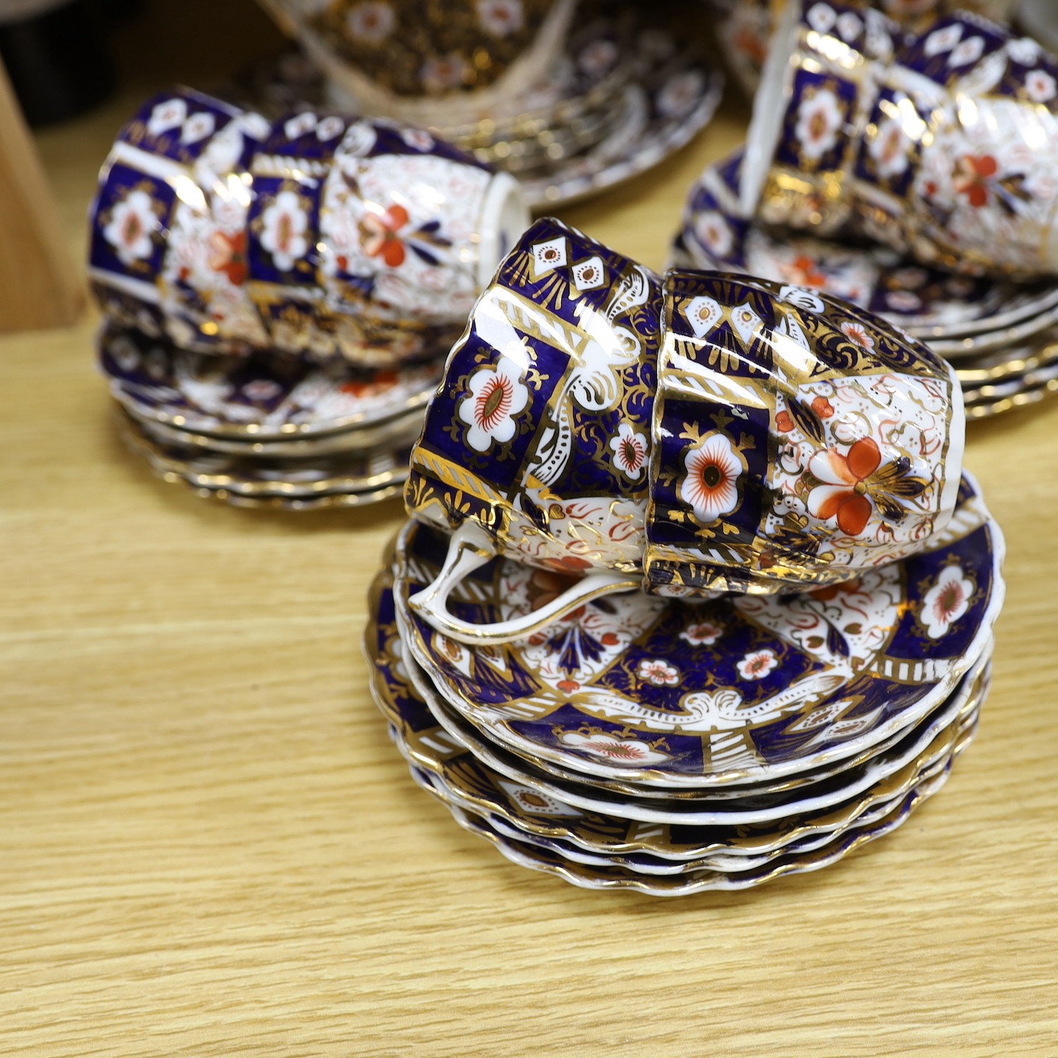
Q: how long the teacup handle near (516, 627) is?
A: 0.05 m
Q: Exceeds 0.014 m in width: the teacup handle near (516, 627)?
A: yep
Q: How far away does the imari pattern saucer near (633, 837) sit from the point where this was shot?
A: 0.40 m
